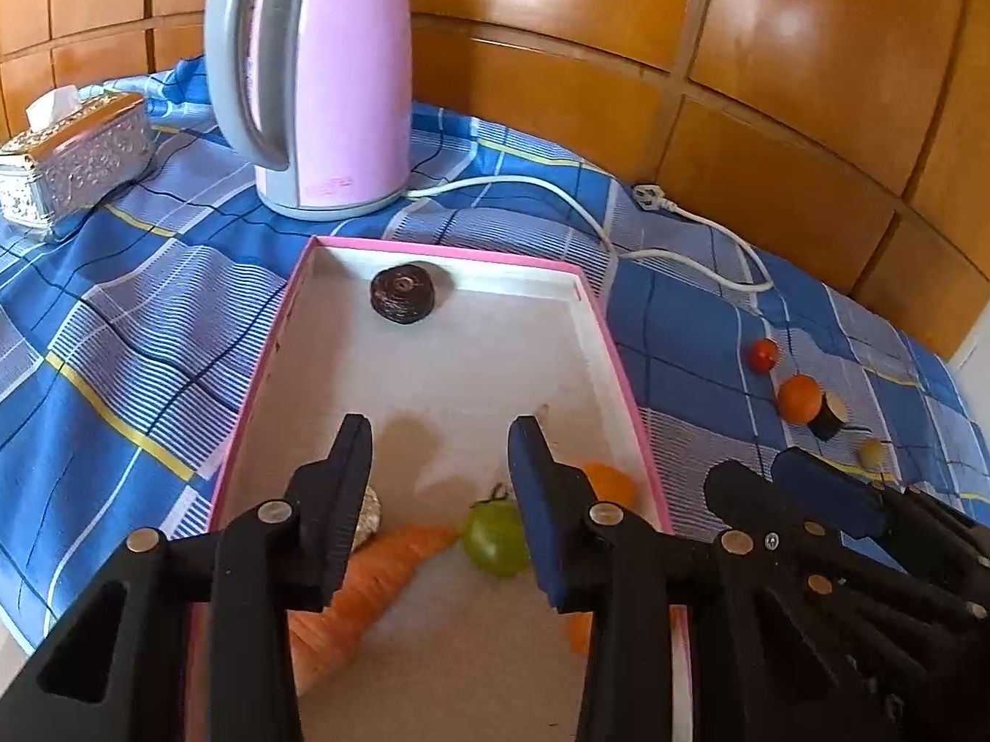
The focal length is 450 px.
Judging by the image, how wide do you think the dark fruit @ [402, 296] is?
A) 0.9 centimeters B) 1.9 centimeters C) 3.9 centimeters
C

